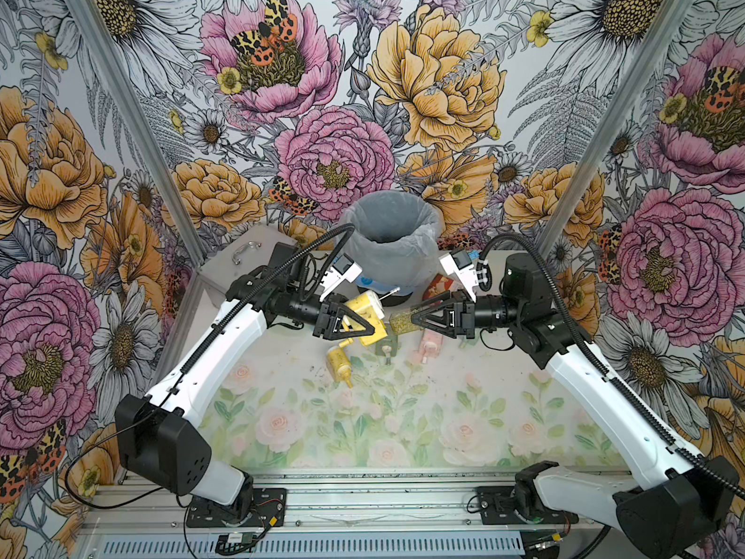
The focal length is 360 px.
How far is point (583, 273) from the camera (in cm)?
105.4
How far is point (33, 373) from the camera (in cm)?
62.8
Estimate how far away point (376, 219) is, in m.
1.070
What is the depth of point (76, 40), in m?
0.728
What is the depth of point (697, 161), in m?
0.703
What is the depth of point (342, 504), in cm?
77.0
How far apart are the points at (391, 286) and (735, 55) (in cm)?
79.0
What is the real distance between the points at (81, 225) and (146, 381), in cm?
45.3
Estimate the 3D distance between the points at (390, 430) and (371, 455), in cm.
7.4
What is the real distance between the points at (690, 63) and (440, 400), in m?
0.889
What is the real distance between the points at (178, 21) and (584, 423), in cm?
129.9
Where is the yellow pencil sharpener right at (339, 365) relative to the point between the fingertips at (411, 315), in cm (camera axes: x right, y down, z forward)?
-14.1, 14.3, 24.0
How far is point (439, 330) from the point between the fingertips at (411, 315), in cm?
6.1
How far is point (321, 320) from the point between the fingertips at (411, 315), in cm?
16.3
